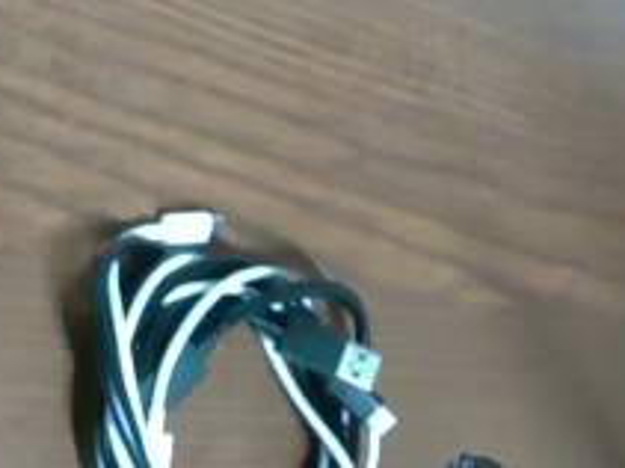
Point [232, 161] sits 33.0 centimeters from the camera.
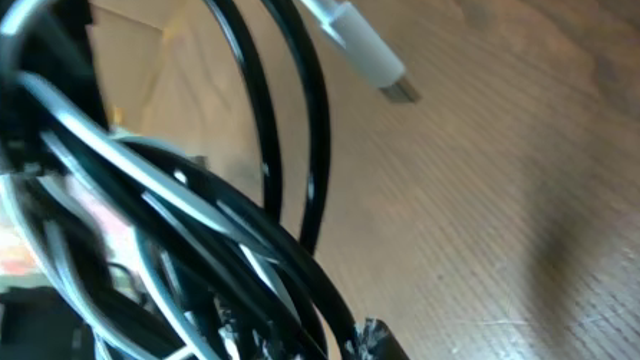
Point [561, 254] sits 16.8 centimeters from the camera.
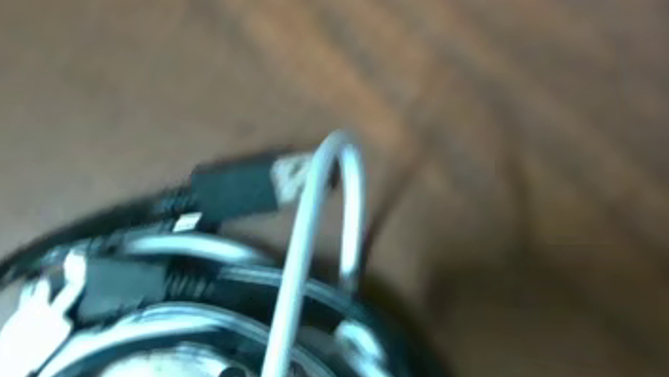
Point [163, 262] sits 15.3 centimeters from the camera.
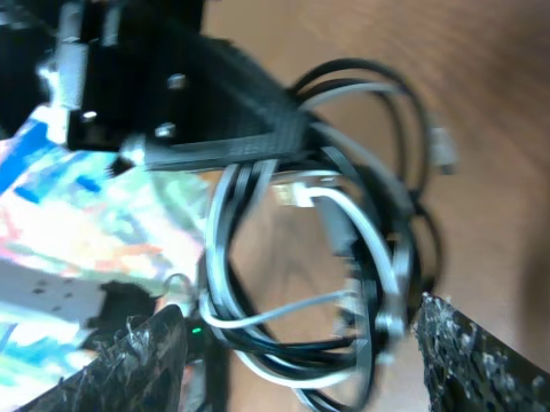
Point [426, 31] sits 35.0 centimeters from the camera.
